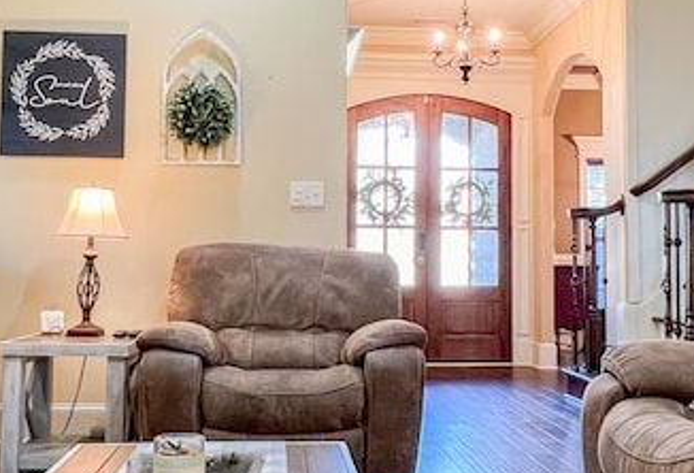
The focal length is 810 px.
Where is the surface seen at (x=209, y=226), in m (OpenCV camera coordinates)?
(-0.69, -0.05, 4.08)

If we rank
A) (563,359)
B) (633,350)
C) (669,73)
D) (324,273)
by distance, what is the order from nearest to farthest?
1. (633,350)
2. (324,273)
3. (669,73)
4. (563,359)

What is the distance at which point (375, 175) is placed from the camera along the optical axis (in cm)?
735

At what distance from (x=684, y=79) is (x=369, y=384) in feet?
11.0

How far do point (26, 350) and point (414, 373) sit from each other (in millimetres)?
1545

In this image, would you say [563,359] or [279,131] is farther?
[563,359]

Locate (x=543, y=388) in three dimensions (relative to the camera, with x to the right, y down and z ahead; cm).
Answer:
(143, 110, 590)

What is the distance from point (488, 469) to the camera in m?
3.54

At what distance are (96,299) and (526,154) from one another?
15.0ft

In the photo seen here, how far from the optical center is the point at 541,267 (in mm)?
7180

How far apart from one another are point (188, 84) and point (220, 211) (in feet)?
2.16

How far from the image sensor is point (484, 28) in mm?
7131

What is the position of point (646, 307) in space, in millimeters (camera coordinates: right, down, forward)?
(1882, 447, 5085)

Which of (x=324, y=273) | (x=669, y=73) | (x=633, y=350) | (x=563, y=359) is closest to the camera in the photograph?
(x=633, y=350)

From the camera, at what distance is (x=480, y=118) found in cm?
744

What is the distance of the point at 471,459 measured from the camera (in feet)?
12.2

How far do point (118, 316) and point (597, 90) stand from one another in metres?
6.23

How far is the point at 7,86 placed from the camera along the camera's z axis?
3985 mm

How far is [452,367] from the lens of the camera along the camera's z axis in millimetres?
7143

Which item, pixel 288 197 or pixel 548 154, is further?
pixel 548 154

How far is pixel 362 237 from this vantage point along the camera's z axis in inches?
288

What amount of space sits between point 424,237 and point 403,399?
4413 millimetres

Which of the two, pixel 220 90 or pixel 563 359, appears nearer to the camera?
pixel 220 90
